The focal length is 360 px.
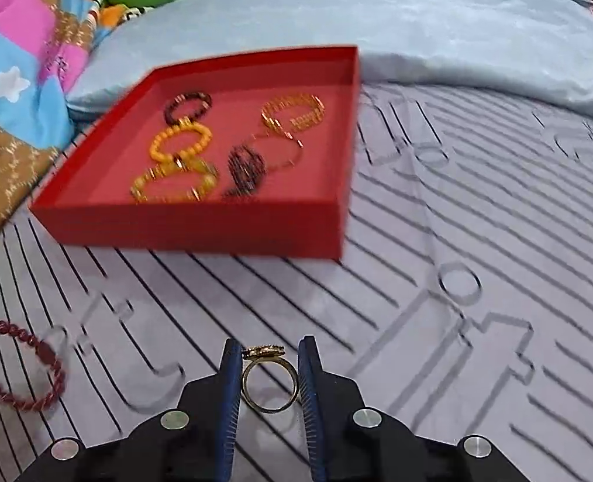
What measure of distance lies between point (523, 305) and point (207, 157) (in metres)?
0.267

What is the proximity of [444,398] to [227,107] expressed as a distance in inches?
13.17

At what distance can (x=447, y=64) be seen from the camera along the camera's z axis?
0.323 meters

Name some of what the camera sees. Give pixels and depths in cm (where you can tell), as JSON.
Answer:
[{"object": "light blue blanket", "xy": [473, 38], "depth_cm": 36.2}, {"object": "gold ring", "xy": [269, 384]}]

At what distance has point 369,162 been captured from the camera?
269 mm

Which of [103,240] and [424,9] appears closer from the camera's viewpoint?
[103,240]

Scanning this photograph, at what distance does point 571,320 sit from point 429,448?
0.519 ft

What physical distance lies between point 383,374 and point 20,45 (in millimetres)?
629

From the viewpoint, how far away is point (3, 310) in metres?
0.226

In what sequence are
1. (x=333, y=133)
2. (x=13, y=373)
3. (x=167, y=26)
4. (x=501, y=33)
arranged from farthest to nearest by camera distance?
(x=167, y=26), (x=501, y=33), (x=333, y=133), (x=13, y=373)

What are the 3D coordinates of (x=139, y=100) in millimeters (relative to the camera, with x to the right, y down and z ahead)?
(-171, -159, 354)

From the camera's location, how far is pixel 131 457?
60mm

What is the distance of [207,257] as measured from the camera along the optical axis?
23.0 cm

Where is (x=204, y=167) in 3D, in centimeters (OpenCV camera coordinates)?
(-7.5, -6.1, 28.8)

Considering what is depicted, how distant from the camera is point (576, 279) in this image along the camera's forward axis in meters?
0.178

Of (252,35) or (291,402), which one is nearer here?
(291,402)

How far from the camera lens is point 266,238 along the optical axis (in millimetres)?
207

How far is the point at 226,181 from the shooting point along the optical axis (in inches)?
10.94
